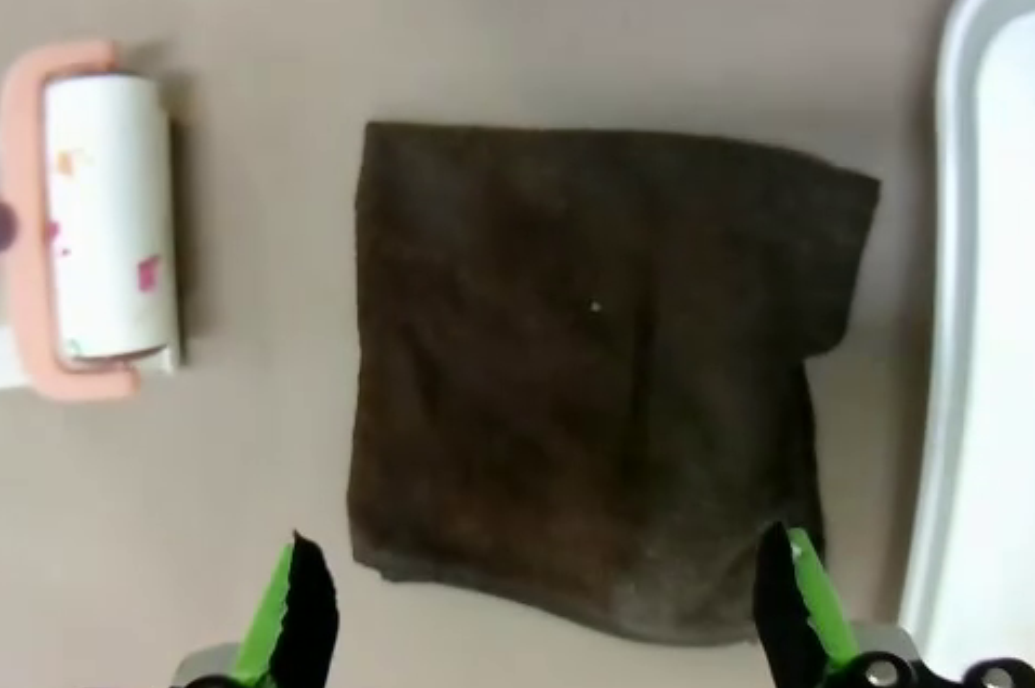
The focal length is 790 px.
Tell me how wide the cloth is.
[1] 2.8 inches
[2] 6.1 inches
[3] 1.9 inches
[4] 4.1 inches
2

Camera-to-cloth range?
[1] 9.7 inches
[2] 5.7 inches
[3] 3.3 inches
1

